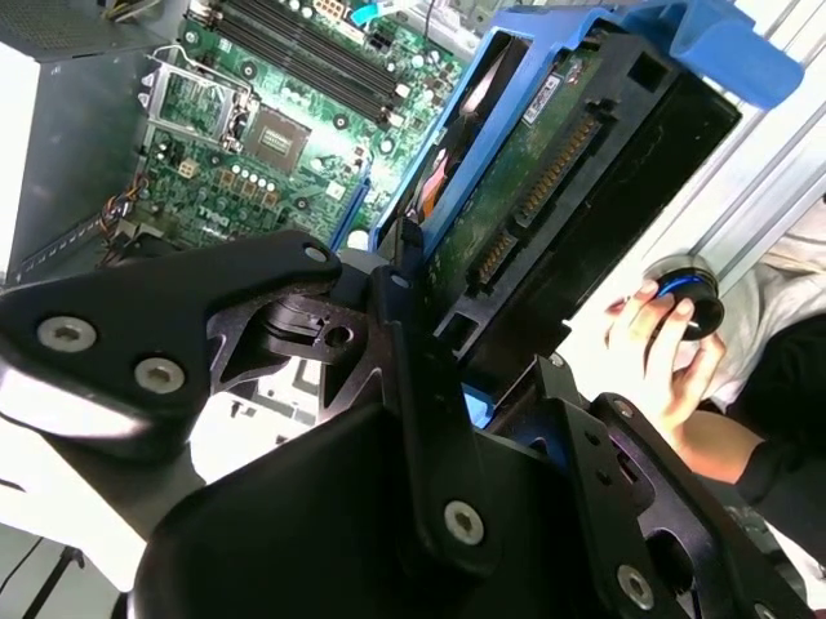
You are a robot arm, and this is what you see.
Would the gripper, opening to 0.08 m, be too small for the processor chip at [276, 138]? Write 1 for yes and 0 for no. 0
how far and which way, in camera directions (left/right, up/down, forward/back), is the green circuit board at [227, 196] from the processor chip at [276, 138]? 0.047 m to the left, 0.040 m down, 0.025 m forward
